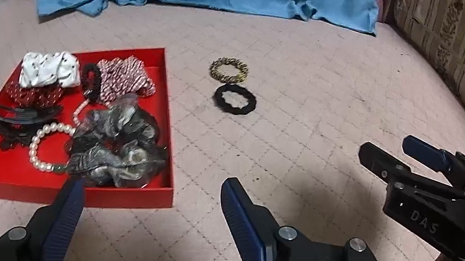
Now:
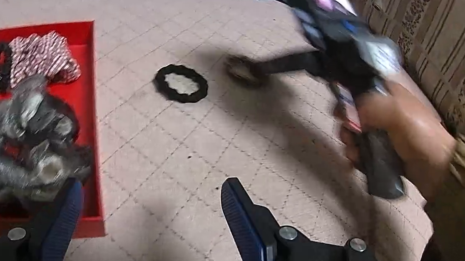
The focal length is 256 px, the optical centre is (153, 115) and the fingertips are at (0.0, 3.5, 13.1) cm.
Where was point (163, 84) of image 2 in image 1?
[220, 99]
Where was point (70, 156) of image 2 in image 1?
[151, 152]
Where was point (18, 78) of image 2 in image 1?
[106, 92]
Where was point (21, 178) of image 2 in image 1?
[115, 161]
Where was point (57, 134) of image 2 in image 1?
[144, 136]
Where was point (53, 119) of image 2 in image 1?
[141, 126]
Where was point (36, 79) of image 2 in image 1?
[131, 96]
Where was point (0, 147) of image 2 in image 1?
[100, 141]
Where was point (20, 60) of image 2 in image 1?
[107, 78]
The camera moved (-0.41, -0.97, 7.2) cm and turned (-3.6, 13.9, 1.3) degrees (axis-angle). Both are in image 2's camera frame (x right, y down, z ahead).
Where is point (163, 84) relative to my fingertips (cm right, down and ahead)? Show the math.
In image 1: (220, 99)
Lens distortion: small
Corrected for the turn = (220, 99) rotated by (3.6, -13.9, -1.3) degrees = (156, 83)
Disparity in x = 156 - 163 = -7 px, too small to triangulate
Depth by eye ~ 26.3 cm
Right of the camera = (x - centre x) * depth / focal length = (163 - 153) * 26.3 / 256 = 1.0 cm
Down from the camera = (y - centre y) * depth / focal length = (84 - 115) * 26.3 / 256 = -3.2 cm
From the fingertips = (right, down, depth) - fingertips = (1.0, -3.2, 26.3) - (0.0, 3.5, 13.1) = (1.0, -6.7, 13.2) cm
Between the fingers? no
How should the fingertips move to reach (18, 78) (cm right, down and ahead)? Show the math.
In image 1: (106, 92)
Lens distortion: too large to triangulate
Depth by eye ~ 22.5 cm
Right of the camera ~ -13.2 cm
Down from the camera ~ -3.6 cm
From the fingertips = (right, down, depth) - fingertips = (-13.2, -3.6, 22.5) - (0.0, 3.5, 13.1) = (-13.2, -7.1, 9.4) cm
Between the fingers? no
